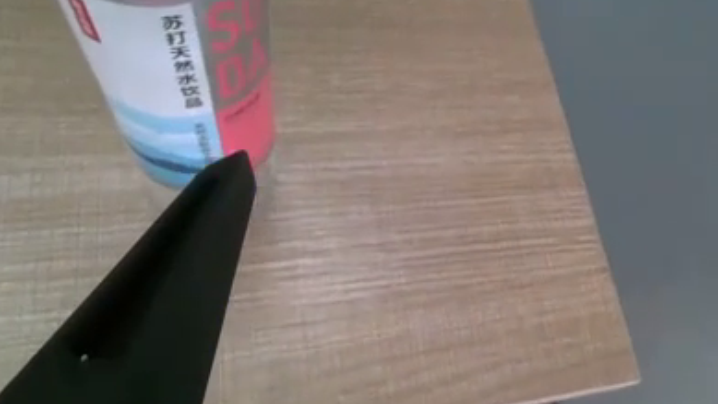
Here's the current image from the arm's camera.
Pixel 696,37: more than 200 cm from the lens or not? Reply YES or NO.
NO
Tell me which of pixel 172,165 and pixel 364,303 sits nearer to the lens.
pixel 172,165
Depth of pixel 715,11 from the viewer? Give it in cm. A rough figure will do.
141 cm
For this image, is pixel 296,122 less than 20 cm away from the camera? Reply YES or NO.
NO
What depth would a depth sensor at the camera report for pixel 604,0? Give it in cm. A rough figure will do.
137 cm
